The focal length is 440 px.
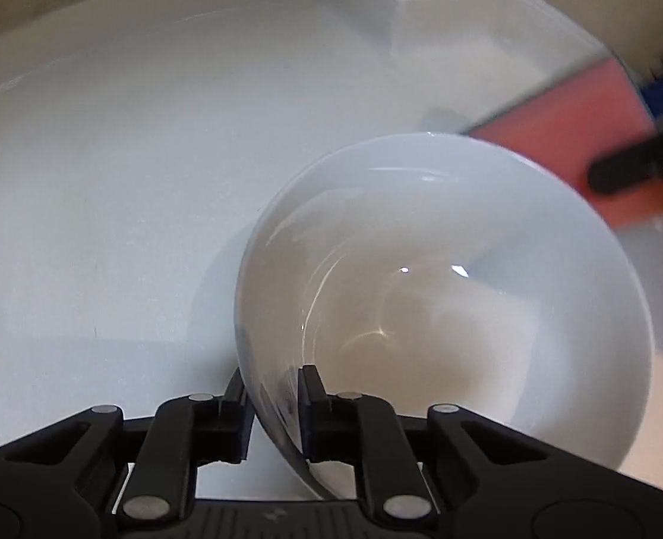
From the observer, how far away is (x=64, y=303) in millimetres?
214

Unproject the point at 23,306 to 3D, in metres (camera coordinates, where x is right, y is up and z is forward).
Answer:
(-0.174, -0.021, 0.210)

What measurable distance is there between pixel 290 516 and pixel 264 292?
0.337ft

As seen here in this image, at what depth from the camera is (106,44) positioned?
13.43 inches

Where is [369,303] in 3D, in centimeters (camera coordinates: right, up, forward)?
(1.7, -1.5, 19.6)

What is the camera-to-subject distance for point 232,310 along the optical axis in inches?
8.65

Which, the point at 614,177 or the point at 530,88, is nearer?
the point at 614,177

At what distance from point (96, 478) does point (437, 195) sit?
0.532 feet

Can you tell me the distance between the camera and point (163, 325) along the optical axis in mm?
213

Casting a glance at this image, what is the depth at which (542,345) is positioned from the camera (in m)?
0.185

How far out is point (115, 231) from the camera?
0.787 ft

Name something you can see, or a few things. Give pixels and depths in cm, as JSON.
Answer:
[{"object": "sponge", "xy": [581, 135], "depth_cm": 16.0}, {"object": "white bowl", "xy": [444, 296], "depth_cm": 20.3}]

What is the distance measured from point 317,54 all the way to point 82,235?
236 mm

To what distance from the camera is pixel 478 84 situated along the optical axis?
1.105 feet

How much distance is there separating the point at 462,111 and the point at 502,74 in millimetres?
84

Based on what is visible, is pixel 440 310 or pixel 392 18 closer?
pixel 440 310

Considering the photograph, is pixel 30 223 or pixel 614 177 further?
pixel 30 223

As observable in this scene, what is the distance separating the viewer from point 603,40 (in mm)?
295
